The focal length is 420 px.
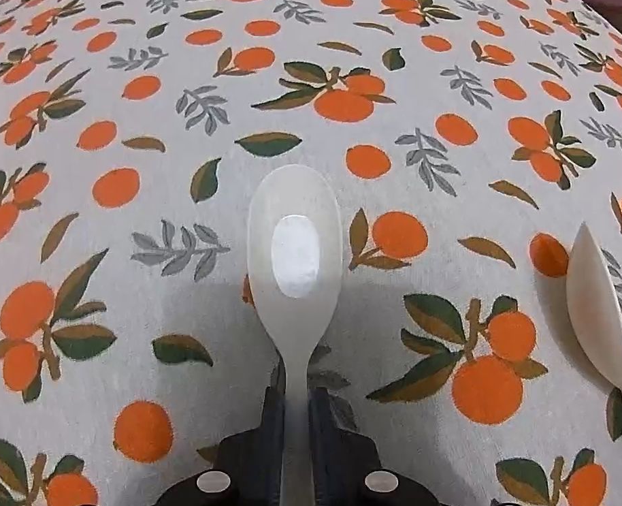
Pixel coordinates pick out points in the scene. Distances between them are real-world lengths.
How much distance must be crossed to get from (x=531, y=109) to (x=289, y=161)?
0.473ft

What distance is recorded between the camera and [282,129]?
182 millimetres

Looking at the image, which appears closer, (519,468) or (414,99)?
(519,468)

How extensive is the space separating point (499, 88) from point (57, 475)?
0.276 m

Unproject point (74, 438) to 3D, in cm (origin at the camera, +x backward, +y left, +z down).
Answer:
(-11.5, 8.0, 6.1)

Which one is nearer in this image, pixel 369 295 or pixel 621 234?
pixel 369 295

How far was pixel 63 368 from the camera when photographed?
0.414 ft

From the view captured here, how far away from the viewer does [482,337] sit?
139 mm

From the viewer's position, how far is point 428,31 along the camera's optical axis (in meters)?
0.234

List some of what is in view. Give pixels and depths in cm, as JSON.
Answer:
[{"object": "orange-print tabletop", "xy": [135, 120], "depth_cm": 18.5}, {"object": "small white spoon", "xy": [295, 256], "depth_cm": 14.5}]

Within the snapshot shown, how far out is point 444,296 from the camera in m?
0.146

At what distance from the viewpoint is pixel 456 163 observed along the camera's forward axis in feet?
0.582

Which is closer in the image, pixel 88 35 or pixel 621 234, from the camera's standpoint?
pixel 621 234

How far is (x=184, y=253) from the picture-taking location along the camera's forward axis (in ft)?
0.492

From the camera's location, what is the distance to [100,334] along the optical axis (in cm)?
13.3

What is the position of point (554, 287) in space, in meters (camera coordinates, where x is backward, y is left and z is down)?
(-0.150, -0.100, 0.012)

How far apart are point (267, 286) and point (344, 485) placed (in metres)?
0.076

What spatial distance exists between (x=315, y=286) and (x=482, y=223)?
76 mm
